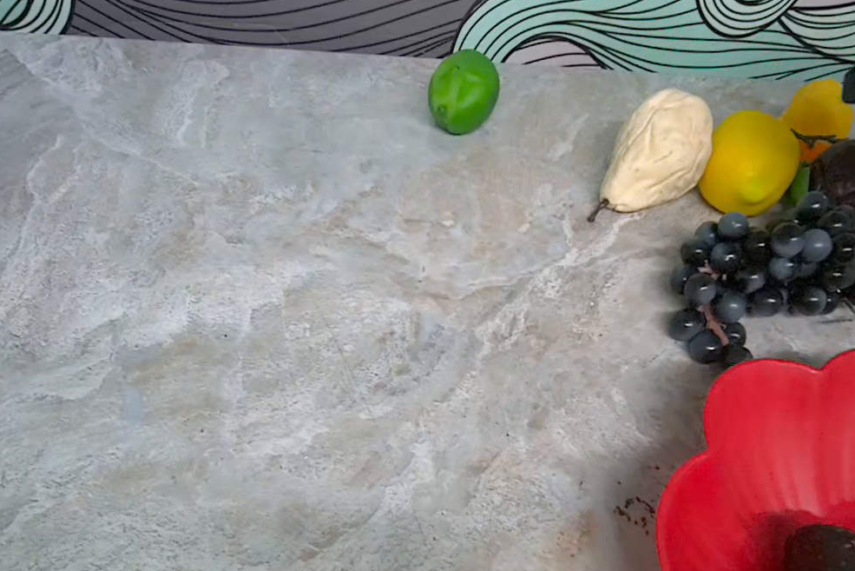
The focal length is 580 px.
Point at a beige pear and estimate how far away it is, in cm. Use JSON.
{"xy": [664, 143], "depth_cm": 41.7}
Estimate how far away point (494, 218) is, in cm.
41.5
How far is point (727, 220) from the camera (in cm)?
36.6
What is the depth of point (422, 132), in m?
0.463
